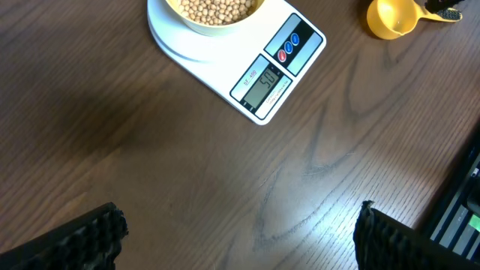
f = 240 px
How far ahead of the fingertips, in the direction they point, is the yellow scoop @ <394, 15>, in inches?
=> 12.1 in along the approach axis.
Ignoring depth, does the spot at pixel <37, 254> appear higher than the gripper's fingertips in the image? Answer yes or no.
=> No.
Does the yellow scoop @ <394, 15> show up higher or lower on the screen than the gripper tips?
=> The yellow scoop @ <394, 15> is higher in the picture.
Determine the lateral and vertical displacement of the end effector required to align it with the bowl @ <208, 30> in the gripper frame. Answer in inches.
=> Shift 1.4 in left and 2.3 in up.
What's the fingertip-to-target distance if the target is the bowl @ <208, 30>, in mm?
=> 224 mm in a straight line.
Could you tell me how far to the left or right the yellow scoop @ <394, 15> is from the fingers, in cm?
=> That's 21.2 cm right.
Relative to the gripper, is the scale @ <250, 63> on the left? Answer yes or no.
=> No
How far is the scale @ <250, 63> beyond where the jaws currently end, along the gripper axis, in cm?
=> 24.5 cm.
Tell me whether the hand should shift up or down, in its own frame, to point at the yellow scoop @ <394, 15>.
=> It's up in the gripper's frame.
